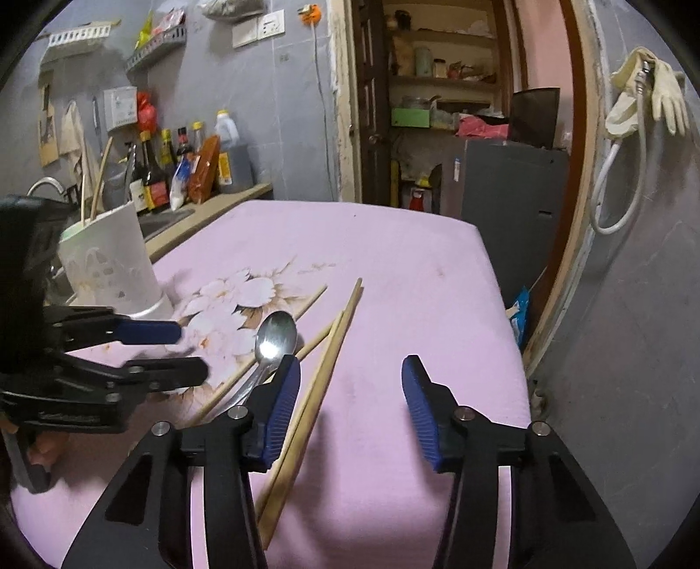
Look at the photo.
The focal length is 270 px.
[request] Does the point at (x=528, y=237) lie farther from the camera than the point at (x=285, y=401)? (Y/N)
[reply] Y
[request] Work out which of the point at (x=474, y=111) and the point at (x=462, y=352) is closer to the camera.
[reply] Looks like the point at (x=462, y=352).
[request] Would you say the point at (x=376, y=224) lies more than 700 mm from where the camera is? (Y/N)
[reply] N
